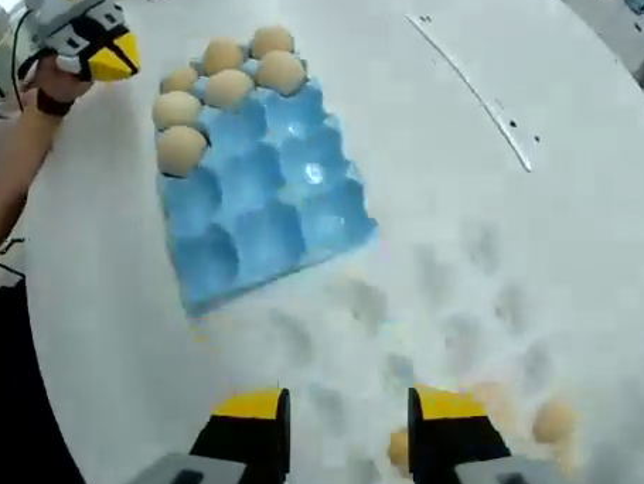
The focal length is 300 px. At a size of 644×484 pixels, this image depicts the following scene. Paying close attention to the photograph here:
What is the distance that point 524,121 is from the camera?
0.26m

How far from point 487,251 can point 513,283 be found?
0.03m

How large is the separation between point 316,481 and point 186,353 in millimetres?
135

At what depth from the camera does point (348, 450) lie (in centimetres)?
15.8

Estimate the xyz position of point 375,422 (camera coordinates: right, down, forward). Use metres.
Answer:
(0.032, 0.115, 0.162)

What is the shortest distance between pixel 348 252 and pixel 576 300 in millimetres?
232

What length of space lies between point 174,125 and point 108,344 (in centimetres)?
20.0

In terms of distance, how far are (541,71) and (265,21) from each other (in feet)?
1.29

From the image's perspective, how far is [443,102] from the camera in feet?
0.87

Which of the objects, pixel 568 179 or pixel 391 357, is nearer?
pixel 391 357

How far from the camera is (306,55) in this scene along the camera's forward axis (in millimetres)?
286

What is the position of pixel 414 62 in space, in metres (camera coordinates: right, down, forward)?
(0.099, -0.204, 0.282)

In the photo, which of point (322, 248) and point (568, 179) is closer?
point (322, 248)

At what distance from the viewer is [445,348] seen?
0.18 metres

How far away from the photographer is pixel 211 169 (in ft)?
0.68

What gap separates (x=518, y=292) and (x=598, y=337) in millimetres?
139

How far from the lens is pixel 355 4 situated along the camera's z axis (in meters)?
0.32

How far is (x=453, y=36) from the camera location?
0.30 metres

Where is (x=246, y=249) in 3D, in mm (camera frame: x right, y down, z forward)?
(-51, 5, 198)

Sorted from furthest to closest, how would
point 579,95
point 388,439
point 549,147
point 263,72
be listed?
point 579,95 → point 549,147 → point 263,72 → point 388,439

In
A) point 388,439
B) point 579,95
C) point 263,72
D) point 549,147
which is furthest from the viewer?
point 579,95

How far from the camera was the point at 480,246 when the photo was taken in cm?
20.4
